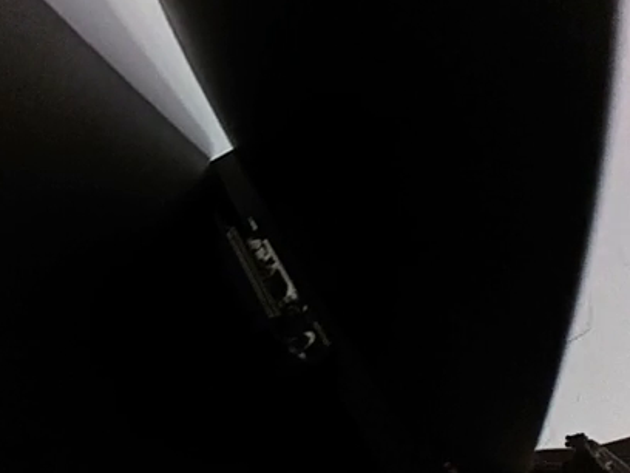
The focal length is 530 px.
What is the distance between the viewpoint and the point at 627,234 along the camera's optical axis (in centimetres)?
53.2

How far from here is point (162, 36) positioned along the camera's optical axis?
37.4 centimetres

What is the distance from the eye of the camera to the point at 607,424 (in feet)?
1.891

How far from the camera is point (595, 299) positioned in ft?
1.838

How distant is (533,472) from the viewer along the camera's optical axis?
130 millimetres

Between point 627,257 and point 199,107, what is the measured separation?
0.491 meters

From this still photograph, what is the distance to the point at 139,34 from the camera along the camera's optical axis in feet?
1.150

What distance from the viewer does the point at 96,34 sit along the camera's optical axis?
311 mm

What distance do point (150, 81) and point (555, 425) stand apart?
613 millimetres

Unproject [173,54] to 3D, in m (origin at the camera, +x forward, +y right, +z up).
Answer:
(0.381, -0.111, 0.139)

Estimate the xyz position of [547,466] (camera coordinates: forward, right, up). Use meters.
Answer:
(0.131, 0.066, -0.067)

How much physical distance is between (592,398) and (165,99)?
0.590 meters

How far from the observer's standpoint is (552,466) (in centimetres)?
13.1

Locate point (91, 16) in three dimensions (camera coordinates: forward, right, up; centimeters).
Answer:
(31.1, -15.2, 14.5)

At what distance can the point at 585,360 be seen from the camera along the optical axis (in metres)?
0.577
